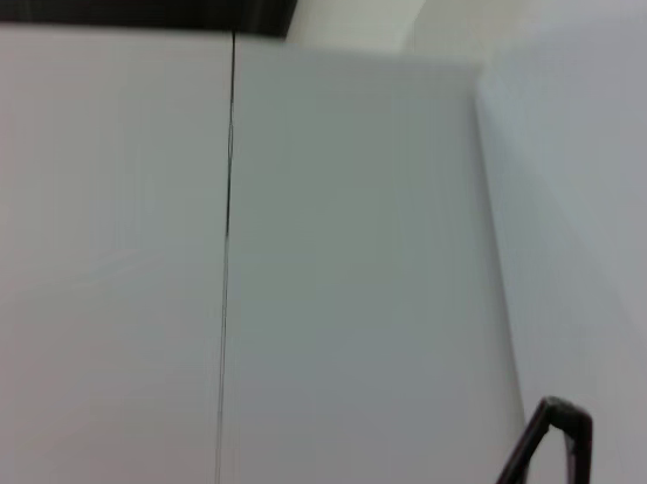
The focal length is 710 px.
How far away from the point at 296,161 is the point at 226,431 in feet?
1.083

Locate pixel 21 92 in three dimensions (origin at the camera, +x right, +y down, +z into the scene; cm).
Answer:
(-35.1, -17.4, 83.3)

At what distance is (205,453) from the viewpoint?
0.719 meters

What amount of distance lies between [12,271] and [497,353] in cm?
54.6

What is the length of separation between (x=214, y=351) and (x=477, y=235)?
35.6cm

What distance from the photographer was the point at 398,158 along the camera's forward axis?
2.944 ft

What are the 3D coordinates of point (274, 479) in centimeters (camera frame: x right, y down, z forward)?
(-5.0, 24.1, 71.9)

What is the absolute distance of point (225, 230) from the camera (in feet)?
2.671

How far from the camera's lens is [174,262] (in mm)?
788

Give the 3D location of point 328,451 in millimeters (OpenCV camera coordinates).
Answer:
(5, 220, 742)

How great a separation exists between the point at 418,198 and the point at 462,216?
0.061m

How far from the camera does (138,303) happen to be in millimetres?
763

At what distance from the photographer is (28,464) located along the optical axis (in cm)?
68.5

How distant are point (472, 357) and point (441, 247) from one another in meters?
0.138

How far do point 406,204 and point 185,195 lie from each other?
26.9cm

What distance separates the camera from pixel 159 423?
72.1 cm

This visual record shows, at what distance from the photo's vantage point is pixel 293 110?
0.892m

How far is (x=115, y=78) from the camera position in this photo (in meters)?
0.865
